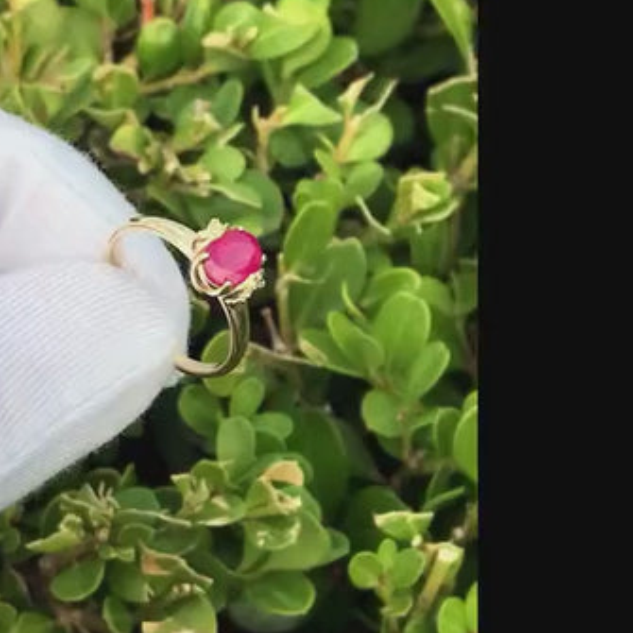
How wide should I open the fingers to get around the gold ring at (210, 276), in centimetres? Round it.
2cm

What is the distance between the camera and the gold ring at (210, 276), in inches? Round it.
11in

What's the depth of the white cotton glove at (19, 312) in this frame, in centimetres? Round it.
28cm

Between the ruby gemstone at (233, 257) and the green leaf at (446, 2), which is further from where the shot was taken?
the green leaf

